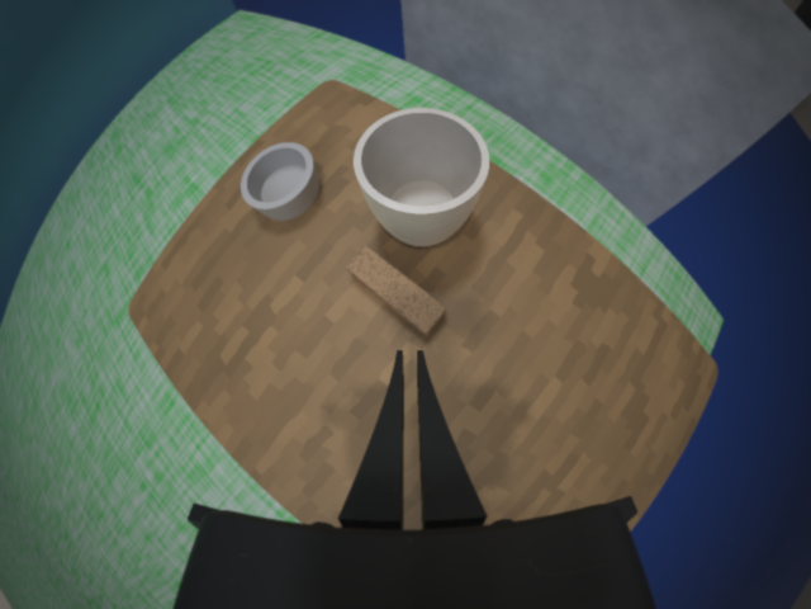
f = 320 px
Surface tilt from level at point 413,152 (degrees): 82 deg
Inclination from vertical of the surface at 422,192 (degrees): 90 deg
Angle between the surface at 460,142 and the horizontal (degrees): 88 deg
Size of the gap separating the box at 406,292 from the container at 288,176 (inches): 2 in
